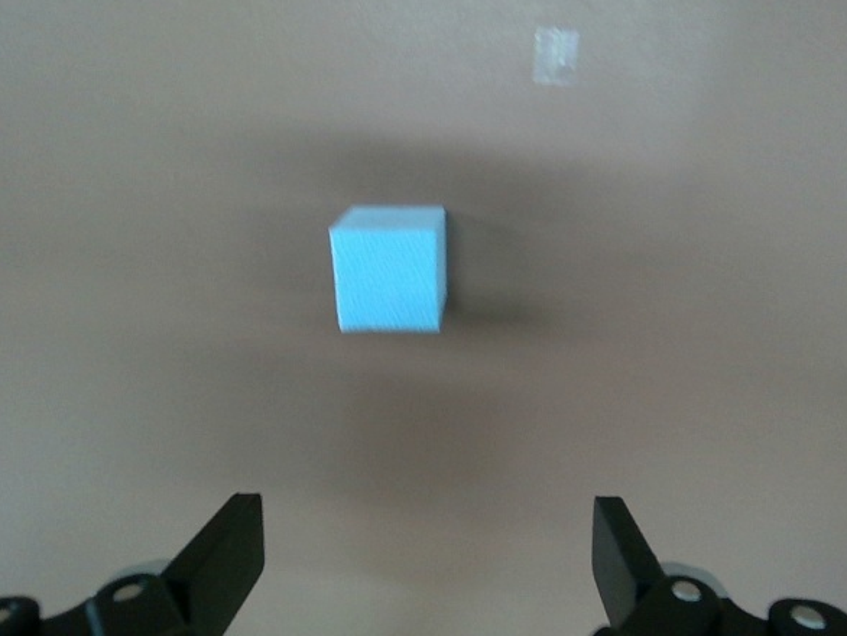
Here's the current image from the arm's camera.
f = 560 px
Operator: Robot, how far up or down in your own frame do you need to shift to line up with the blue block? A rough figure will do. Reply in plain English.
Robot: Offset is 0.07 meters up.
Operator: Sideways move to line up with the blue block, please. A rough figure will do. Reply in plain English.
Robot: Looks like 0.03 meters to the left.
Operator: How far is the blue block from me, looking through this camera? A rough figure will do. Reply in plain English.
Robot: Roughly 0.31 meters.
